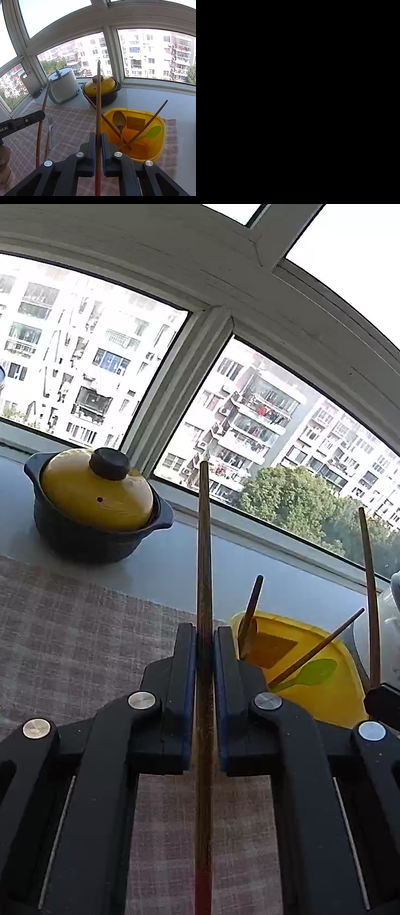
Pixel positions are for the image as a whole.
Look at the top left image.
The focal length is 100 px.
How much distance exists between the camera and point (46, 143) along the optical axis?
0.362 m

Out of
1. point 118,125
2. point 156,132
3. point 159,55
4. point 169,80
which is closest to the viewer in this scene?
point 156,132

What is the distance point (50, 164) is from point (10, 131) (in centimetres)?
8.5

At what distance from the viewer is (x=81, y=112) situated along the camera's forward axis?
46.3 centimetres

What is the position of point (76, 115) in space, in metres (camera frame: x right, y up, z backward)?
(-0.096, -0.080, -0.453)

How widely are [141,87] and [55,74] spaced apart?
1.648ft

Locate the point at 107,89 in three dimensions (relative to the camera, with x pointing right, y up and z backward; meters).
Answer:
(0.039, 0.034, -0.417)

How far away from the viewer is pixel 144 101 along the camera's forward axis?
0.426 m

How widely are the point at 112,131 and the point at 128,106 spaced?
0.205 metres

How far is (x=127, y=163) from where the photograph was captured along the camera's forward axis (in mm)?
63

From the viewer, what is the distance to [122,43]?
0.449 meters

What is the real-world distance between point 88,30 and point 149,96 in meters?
0.437

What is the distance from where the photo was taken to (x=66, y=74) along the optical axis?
0.505m

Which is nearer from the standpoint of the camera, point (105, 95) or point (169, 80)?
point (105, 95)

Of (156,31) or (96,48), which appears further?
(96,48)

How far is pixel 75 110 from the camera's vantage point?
486 millimetres

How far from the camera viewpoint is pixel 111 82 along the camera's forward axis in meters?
0.441
